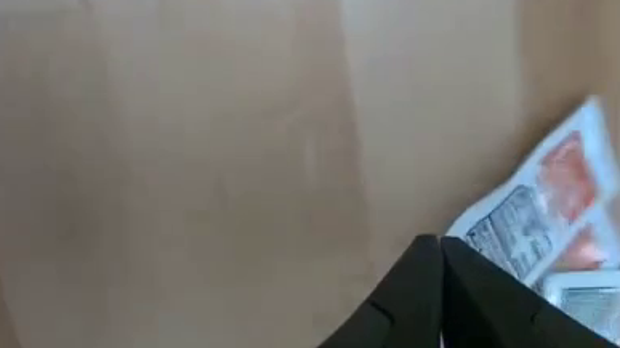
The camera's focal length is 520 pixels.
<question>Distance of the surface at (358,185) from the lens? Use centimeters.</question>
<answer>11.8 cm</answer>
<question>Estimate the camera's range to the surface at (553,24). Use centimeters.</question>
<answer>12.3 cm</answer>
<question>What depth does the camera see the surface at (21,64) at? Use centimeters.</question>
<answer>9.5 cm</answer>
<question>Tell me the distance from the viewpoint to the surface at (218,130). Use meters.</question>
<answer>0.107 m</answer>
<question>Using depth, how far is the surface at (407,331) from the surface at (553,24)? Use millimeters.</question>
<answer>95 mm</answer>
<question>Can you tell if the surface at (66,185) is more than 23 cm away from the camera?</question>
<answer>Nope</answer>
